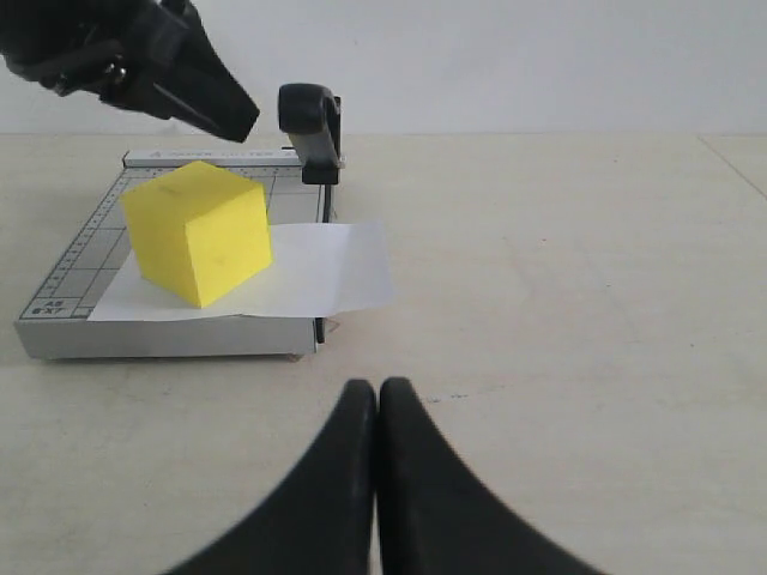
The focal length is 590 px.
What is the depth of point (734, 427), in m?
0.342
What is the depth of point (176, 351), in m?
0.371
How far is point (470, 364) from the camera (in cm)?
38.0
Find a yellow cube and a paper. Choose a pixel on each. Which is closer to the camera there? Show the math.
Yellow cube: pixel (198, 222), depth ≈ 33.7 cm
Paper: pixel (328, 270), depth ≈ 39.7 cm
Depths: 33.7 < 39.7
Answer: yellow cube
